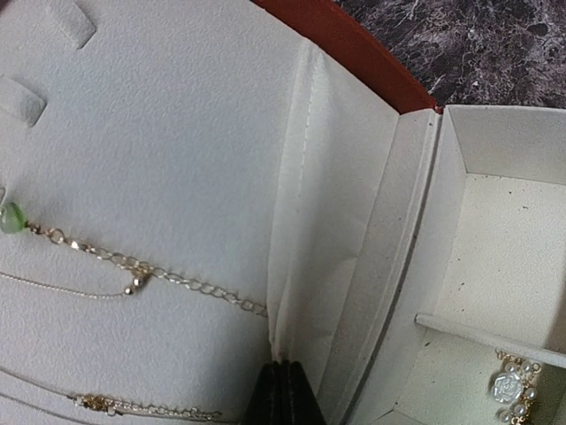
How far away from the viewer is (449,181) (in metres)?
0.121

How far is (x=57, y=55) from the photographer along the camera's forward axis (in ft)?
0.200

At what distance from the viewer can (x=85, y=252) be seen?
69 millimetres

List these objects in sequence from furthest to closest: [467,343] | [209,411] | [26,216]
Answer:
[467,343]
[209,411]
[26,216]

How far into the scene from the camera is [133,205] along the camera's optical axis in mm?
76

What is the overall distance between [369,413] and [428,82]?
0.688ft

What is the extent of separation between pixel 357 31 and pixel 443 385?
15.7 cm

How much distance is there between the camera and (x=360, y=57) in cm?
10.4

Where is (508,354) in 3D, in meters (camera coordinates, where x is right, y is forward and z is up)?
(0.107, 0.100, -0.065)

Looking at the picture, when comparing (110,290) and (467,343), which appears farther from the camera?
(467,343)

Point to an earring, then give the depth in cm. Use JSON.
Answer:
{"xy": [511, 390], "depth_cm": 8.8}

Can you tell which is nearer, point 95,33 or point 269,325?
point 95,33

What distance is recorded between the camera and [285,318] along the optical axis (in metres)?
0.096

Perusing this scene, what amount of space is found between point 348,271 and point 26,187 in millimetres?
108

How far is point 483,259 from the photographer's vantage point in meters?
0.125

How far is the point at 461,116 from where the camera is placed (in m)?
0.107

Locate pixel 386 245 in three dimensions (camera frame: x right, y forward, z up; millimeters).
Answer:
(41, 107, -12)

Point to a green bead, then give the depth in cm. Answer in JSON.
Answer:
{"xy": [12, 218], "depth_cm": 5.8}

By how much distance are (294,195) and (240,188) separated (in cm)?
1.8
